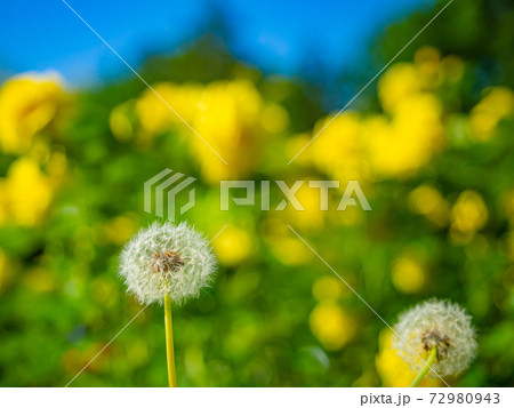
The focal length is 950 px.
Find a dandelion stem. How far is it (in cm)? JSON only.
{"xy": [169, 342], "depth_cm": 40.7}
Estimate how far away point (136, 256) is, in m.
0.473
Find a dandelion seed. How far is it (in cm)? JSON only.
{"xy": [167, 271], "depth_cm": 45.0}
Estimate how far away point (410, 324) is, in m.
0.492
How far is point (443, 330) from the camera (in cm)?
47.9
